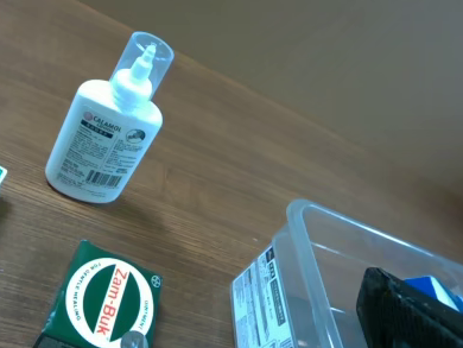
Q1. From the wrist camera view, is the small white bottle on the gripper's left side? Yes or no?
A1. yes

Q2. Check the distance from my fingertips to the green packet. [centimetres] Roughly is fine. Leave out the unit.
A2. 15

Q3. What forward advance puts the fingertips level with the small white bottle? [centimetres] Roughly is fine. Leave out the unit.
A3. 17

